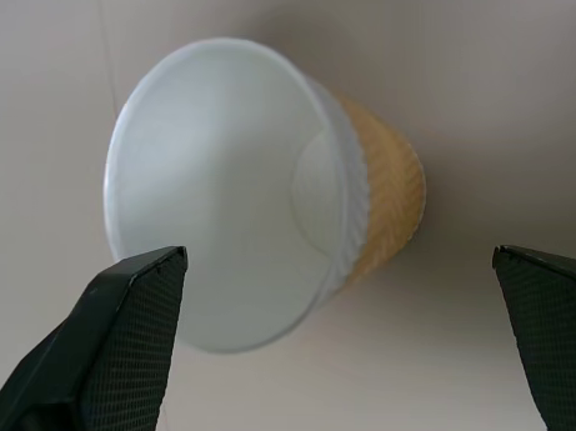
The estimated depth of the surface at x=146, y=174 from the camera is 14.2 cm.
Of the surface at x=221, y=160 and the surface at x=19, y=400, the one farther from the camera is the surface at x=221, y=160.
The distance of the surface at x=160, y=289 from the surface at x=150, y=422 is about 2.2 cm.
Relative to the camera, the surface at x=284, y=19 sits at a depth of 19.4 cm.
From the lens, the surface at x=160, y=289 is about 8.8 cm away.
In camera coordinates, the surface at x=150, y=422 has a depth of 8.0 cm.
The camera is separated from the surface at x=394, y=170 by 14.0 cm.
The distance of the surface at x=394, y=170 from the surface at x=19, y=400 is about 10.9 cm.
